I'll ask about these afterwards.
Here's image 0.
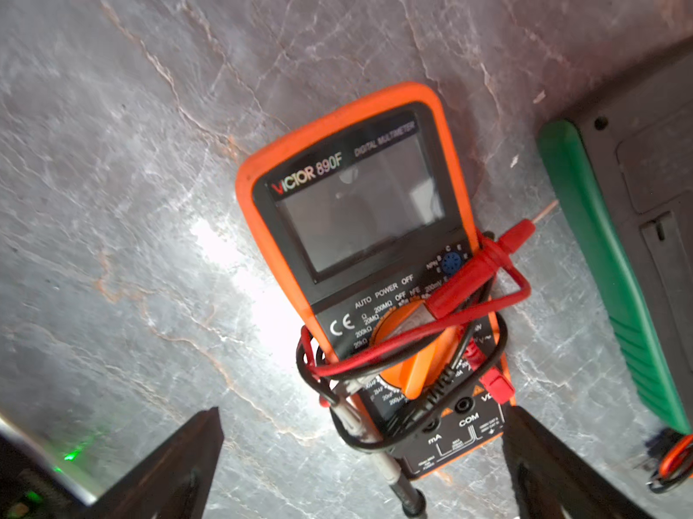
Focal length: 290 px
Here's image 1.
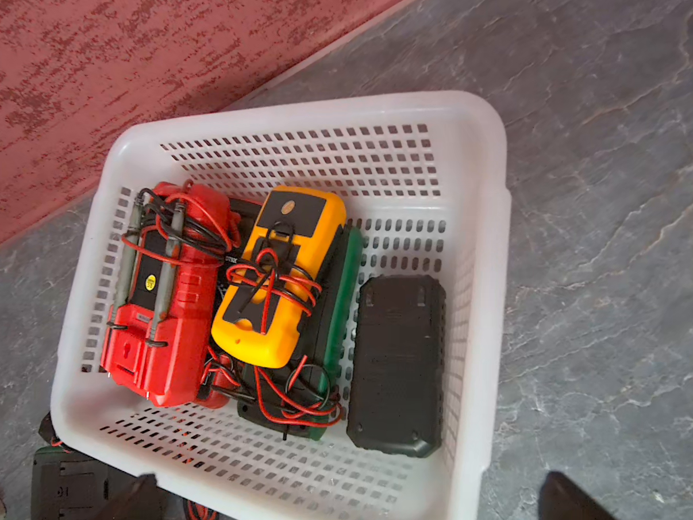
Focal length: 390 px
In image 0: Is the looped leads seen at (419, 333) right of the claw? Yep
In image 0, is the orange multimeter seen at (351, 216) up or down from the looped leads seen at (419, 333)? Up
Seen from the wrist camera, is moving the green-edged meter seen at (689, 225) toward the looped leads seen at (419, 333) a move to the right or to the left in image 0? Left
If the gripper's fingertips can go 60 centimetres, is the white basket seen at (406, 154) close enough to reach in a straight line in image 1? Yep
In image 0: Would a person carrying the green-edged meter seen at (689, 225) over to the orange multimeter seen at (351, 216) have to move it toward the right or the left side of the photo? Left
